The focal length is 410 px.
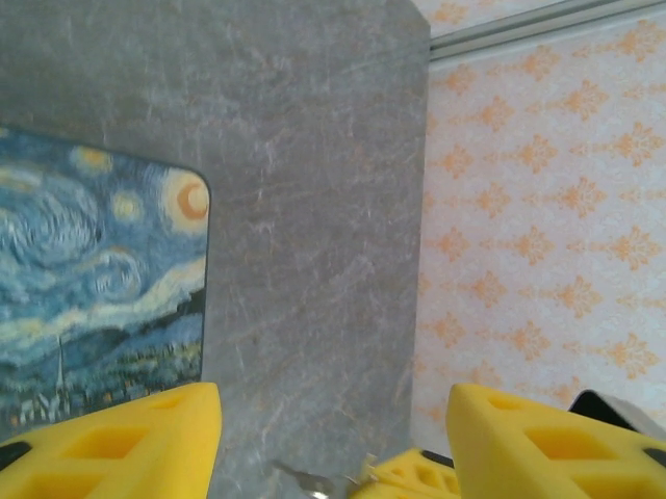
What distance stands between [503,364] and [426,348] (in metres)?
0.125

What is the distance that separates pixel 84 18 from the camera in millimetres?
243

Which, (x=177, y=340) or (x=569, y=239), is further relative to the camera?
(x=569, y=239)

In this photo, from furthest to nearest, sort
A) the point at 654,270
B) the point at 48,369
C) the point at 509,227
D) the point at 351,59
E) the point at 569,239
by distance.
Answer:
the point at 509,227 → the point at 569,239 → the point at 654,270 → the point at 351,59 → the point at 48,369

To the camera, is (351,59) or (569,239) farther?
(569,239)

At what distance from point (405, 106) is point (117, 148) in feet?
1.462

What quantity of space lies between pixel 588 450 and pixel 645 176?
24.56 inches

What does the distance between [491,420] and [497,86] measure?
2.321 ft

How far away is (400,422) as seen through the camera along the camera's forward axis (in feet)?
2.029

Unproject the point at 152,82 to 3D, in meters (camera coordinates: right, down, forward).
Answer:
(-0.121, -0.115, 0.279)

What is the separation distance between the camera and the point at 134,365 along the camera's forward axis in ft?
0.649

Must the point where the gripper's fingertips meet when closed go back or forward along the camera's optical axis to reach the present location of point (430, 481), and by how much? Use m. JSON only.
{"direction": "forward", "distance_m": 0.068}

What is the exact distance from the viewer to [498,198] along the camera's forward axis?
0.650 meters

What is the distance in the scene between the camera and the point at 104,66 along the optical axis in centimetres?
25.3

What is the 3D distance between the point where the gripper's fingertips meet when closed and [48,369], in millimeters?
139

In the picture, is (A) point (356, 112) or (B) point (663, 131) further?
(B) point (663, 131)

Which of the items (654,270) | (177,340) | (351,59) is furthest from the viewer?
(654,270)

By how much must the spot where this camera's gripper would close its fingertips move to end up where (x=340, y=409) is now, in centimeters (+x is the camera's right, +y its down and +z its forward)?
(1.4, 15.3, 39.0)

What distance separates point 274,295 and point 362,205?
185 mm

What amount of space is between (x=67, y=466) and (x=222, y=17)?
348 mm

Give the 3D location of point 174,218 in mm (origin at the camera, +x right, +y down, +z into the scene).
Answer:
(-80, -16, 213)

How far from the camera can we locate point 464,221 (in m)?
0.678

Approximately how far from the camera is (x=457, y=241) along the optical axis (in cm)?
68.2

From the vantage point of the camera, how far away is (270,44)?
0.371 m

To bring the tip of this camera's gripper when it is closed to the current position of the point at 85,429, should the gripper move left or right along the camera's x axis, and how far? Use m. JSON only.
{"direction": "left", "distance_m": 0.043}

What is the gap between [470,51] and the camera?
2.229 ft

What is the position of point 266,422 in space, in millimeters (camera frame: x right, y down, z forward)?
(-57, 161, 381)
